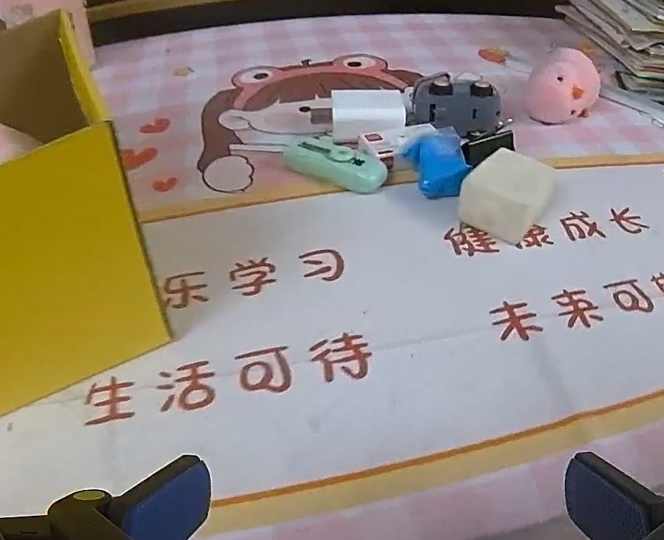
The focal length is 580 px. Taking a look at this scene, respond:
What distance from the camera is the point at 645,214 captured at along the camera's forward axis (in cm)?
35.6

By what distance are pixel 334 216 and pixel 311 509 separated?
0.610ft

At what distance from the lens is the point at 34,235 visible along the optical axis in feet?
0.679

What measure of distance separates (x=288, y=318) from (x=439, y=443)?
99mm

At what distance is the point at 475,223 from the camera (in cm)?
33.9

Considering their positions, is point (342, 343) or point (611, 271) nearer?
point (342, 343)

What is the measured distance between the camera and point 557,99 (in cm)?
42.4

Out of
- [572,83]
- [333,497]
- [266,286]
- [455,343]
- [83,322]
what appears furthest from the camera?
[572,83]

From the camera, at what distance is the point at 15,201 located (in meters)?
0.195

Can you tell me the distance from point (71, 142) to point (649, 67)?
0.574 meters

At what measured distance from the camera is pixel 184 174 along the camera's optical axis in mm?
395

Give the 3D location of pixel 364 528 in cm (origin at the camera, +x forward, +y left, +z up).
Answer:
(20.8, -1.1, -9.9)

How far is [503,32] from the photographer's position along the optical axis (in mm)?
620

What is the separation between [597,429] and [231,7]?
61.2cm

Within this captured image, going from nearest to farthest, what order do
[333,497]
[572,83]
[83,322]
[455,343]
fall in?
1. [333,497]
2. [83,322]
3. [455,343]
4. [572,83]

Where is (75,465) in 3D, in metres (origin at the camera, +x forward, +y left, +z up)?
(0.229, 0.115, -0.083)

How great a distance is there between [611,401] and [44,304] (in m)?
0.259

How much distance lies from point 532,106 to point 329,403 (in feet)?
1.032

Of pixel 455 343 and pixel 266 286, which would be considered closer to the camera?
pixel 455 343

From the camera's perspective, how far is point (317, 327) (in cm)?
28.6

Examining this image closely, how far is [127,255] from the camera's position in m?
0.237

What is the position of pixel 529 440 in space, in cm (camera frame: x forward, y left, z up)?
(23.4, -8.4, -7.3)

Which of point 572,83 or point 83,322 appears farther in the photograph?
point 572,83
